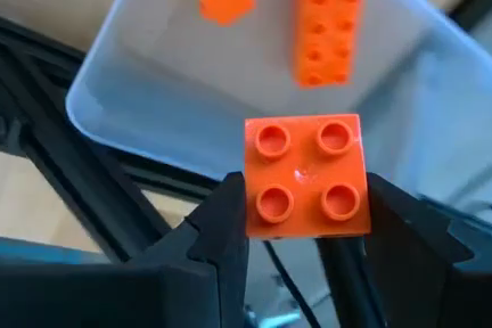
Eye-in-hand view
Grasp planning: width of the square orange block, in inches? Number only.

1.2

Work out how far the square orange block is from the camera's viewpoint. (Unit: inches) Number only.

3.7

